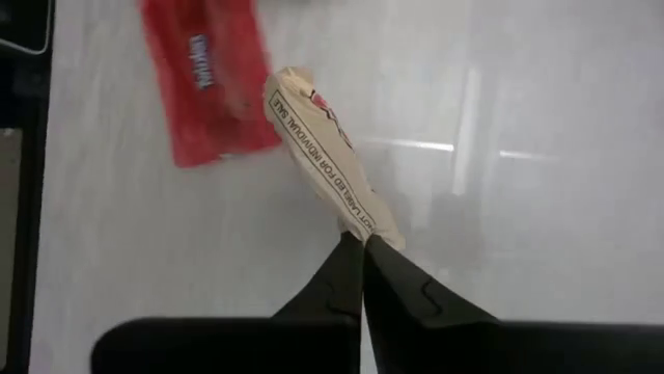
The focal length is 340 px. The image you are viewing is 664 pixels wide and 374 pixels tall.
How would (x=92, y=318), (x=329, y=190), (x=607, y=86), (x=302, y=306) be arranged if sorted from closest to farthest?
(x=302, y=306), (x=329, y=190), (x=607, y=86), (x=92, y=318)

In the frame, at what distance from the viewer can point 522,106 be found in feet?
0.494

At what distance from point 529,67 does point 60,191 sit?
235 mm

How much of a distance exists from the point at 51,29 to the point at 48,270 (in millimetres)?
122

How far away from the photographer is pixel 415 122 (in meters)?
0.155

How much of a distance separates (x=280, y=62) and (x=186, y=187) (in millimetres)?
76

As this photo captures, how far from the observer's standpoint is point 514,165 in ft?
0.497

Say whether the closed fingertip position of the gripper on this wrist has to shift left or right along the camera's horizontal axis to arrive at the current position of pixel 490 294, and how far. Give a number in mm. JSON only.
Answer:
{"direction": "right", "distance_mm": 61}

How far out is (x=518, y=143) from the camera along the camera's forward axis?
0.151m

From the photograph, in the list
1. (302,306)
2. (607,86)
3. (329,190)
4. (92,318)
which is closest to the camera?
(302,306)

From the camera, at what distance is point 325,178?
103 mm

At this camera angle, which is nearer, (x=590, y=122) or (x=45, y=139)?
(x=590, y=122)

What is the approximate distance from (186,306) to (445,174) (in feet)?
0.463

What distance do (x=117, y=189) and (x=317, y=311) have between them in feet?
0.500

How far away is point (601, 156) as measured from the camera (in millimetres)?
148

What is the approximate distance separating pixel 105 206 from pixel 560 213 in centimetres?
21.8

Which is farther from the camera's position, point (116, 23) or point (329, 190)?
point (116, 23)

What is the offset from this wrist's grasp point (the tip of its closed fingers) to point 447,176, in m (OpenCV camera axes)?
(0.042, -0.024, 0.045)

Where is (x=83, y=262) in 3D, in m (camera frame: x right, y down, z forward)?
(-0.128, 0.038, 0.171)

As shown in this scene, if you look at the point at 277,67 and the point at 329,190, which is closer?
the point at 329,190

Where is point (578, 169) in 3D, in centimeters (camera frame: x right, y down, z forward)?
(10.9, -0.8, 14.9)

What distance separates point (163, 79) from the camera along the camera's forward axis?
0.164 metres

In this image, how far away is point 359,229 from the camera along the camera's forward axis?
4.06 inches

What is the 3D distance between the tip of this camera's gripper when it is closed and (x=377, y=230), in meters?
0.007

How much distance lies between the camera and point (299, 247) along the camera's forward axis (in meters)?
0.161

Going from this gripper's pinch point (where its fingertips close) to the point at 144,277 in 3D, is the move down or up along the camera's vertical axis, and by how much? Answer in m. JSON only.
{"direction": "down", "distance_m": 0.026}

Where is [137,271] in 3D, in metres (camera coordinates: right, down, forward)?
(-0.099, 0.042, 0.168)
